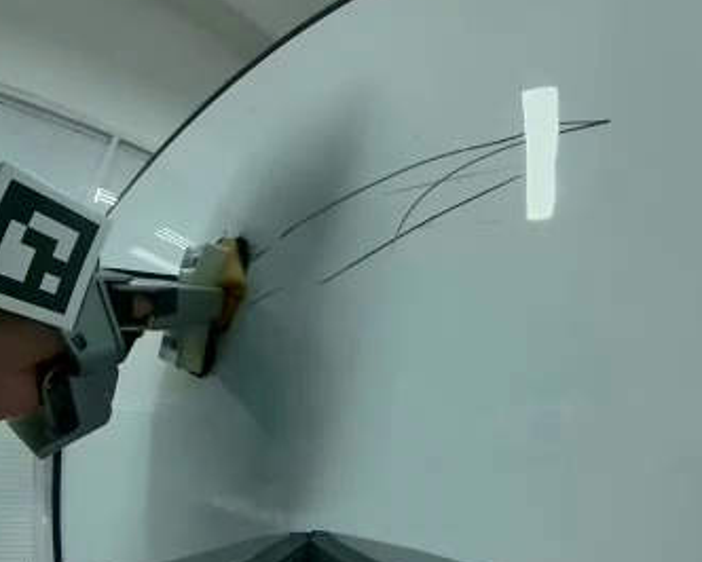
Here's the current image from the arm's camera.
**Is the spot at (563,525) out past 5cm from the camera? (Y/N)**
Y.

**Between the eraser at (231,277) and the spot at (563,525), what's the distance (centimetres)? Roughly is fine. Leave out the unit.**
27

**In this picture, how far from the camera is the spot at (138,385) (centimetres)? Roughly is fine. Leave out the unit.**
32

**Camera-to-eraser at (231,277) range (centimetres)? Roughly is fine. Leave out the unit.**
25

**Depth check: which is nearer the camera, the spot at (87,508) or the spot at (56,537)?**
spot at (87,508)

